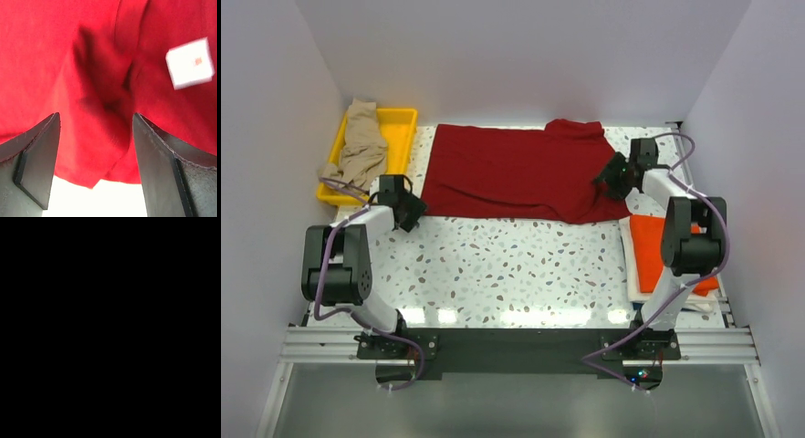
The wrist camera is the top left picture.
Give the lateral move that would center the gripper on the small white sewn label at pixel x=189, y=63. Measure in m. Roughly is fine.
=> right 0.07
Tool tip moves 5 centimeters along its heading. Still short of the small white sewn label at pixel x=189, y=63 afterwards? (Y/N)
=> N.
